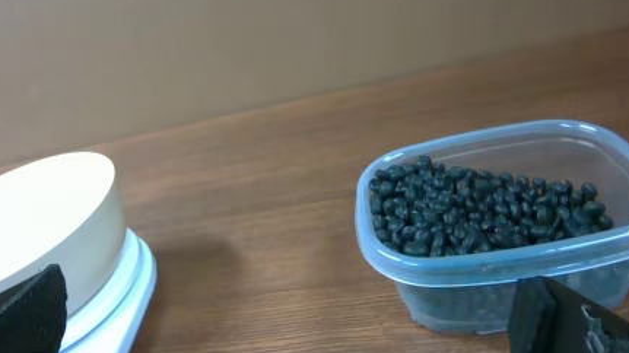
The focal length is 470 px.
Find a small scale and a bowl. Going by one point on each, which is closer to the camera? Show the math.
Small scale: pixel (101, 330), depth ≈ 32.1 cm
Bowl: pixel (454, 288), depth ≈ 23.8 cm
Depths: 23.8 < 32.1
Answer: bowl
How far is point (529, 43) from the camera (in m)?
0.586
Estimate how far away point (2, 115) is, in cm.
68.7
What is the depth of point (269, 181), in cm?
47.8
